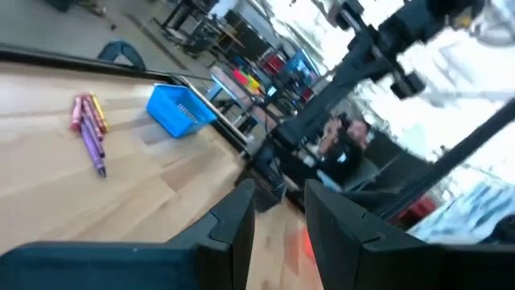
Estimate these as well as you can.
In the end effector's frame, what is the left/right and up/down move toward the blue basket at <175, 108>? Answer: Aligning the claw with the blue basket at <175, 108> in the gripper frame takes 17.6cm to the left and 4.7cm down.
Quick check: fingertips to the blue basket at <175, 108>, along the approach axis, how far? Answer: The fingertips would come level with the blue basket at <175, 108> after a forward move of 40.9cm.
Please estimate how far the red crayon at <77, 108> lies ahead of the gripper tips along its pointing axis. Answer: The remaining forward travel before the fingers are even with the red crayon at <77, 108> is 27.4cm.
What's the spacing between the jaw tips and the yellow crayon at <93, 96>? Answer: The gap from the gripper tips to the yellow crayon at <93, 96> is around 44.3cm.
